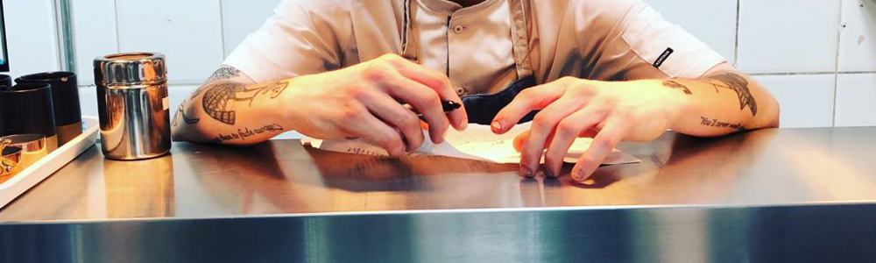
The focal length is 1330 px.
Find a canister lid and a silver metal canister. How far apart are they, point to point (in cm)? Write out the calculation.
Canister lid: at (130, 69), depth ≈ 121.6 cm
Silver metal canister: at (133, 105), depth ≈ 122.8 cm
Offset across the image ≈ 3.3 cm
Depth offset = 122.8 − 121.6 = 1.2 cm
Distance = √(offset across the image² + depth offset²) = √(3.3² + 1.2²) = 3.5 cm
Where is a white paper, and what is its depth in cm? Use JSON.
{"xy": [469, 147], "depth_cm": 127.6}
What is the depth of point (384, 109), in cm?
121.2
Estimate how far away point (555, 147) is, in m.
1.17
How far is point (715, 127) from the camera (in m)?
1.34
